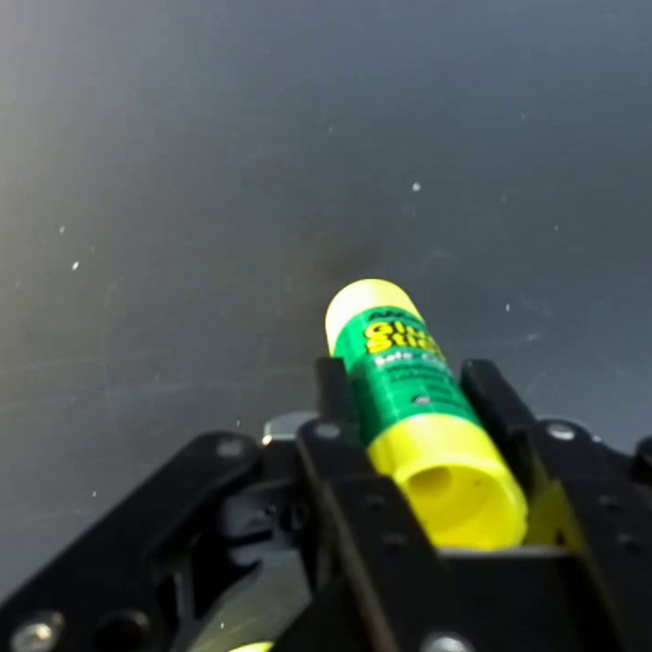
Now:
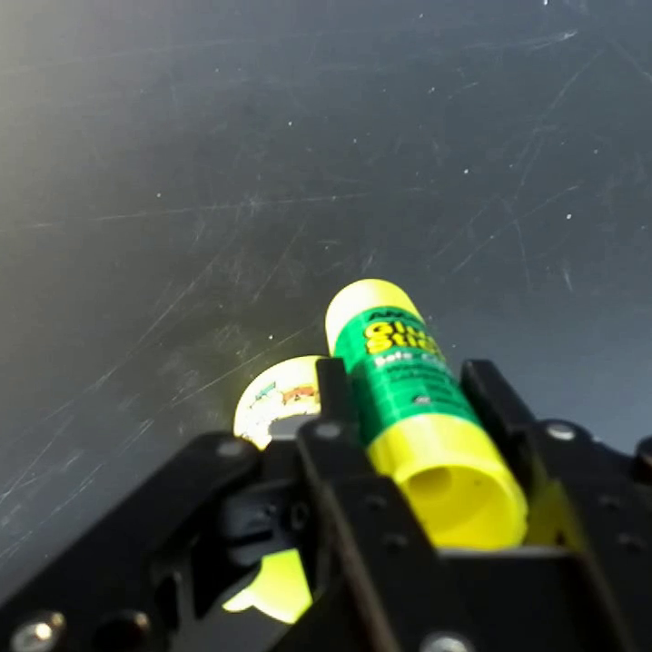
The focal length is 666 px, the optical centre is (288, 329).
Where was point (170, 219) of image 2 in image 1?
hidden
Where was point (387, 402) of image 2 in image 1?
moved
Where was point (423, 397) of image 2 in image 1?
moved
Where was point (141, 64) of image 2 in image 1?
[73, 374]
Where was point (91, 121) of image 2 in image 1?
[18, 427]
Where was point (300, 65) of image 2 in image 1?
[247, 370]
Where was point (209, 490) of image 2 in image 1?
on the gripper
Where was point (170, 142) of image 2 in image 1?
[106, 445]
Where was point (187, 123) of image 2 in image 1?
[125, 427]
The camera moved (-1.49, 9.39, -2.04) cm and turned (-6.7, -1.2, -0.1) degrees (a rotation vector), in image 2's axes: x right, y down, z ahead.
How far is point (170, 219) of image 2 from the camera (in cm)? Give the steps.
Same point in image 1: hidden, so can't triangulate
Depth ~ 30.0 cm
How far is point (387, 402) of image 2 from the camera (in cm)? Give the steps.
Same point in image 1: it moved, so can't triangulate
Depth ~ 15.5 cm
